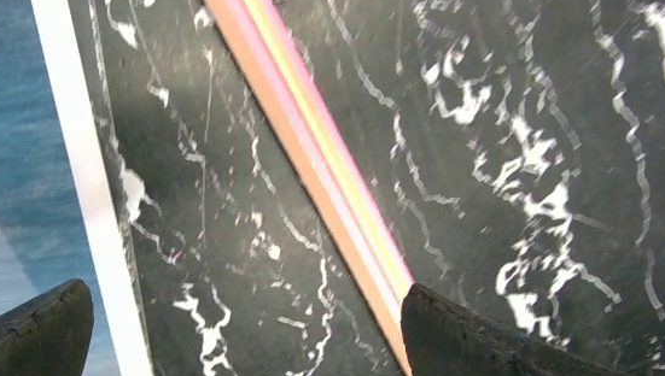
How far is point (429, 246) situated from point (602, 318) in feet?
0.45

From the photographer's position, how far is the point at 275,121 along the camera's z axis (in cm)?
27.9

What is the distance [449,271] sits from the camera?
1.072 feet

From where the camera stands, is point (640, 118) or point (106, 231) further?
point (640, 118)

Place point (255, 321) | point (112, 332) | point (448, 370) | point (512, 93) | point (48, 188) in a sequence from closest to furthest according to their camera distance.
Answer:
1. point (448, 370)
2. point (48, 188)
3. point (112, 332)
4. point (255, 321)
5. point (512, 93)

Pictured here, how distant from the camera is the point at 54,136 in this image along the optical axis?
247 millimetres

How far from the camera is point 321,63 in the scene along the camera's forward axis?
0.28 metres

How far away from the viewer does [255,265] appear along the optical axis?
291 mm

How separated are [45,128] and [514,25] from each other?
0.26 metres

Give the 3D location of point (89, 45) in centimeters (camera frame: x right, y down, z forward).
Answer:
(-11.9, -7.1, 24.7)

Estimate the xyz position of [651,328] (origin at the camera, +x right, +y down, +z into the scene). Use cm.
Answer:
(21.2, 9.6, 37.7)

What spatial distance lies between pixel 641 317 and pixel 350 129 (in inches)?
9.51

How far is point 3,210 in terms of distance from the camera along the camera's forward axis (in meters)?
0.24

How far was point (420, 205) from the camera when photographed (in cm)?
31.4

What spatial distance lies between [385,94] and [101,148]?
0.505 feet

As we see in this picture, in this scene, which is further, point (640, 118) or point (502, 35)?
point (640, 118)

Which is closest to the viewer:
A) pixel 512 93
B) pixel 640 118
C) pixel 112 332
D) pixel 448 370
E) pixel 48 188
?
pixel 448 370

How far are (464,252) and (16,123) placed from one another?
0.851 feet

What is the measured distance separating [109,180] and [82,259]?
4.5 cm

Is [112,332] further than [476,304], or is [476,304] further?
[476,304]

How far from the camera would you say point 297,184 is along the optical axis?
29.1 centimetres

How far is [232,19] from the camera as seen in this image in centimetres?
26.1

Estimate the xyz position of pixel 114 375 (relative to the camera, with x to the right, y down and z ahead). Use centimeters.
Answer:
(-12.3, 10.6, 27.3)
